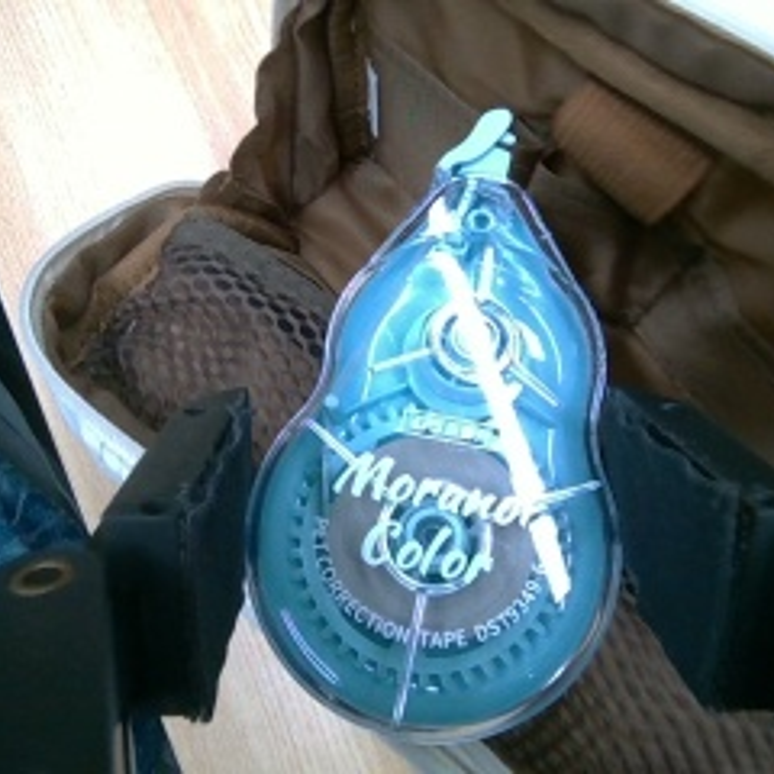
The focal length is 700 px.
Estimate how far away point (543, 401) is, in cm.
8.4
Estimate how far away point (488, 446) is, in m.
0.081
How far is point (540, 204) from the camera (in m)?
0.150
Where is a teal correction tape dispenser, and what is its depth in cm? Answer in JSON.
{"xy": [436, 540], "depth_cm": 7.9}
